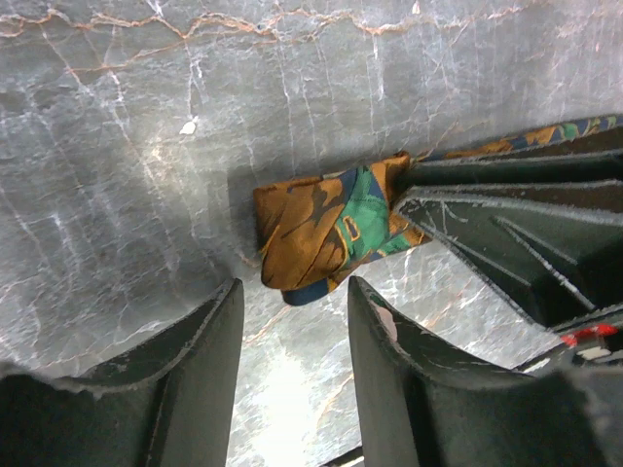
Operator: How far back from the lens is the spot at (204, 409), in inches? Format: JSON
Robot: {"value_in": 3.2}
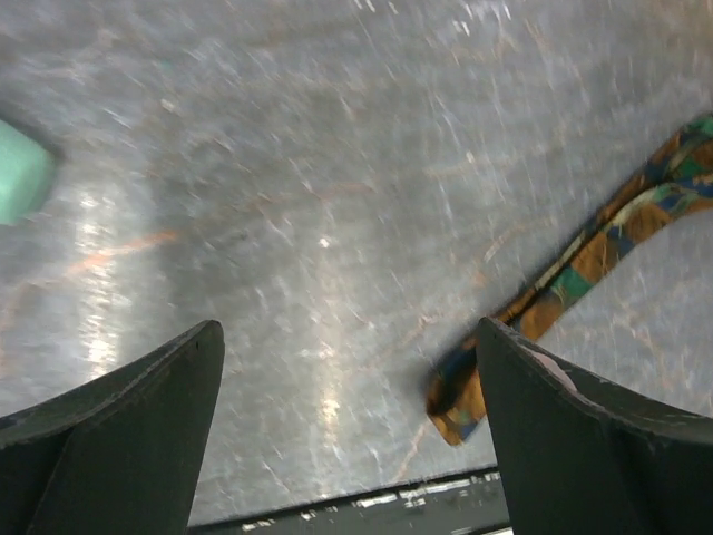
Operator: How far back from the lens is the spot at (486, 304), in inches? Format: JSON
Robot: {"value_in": 12.5}
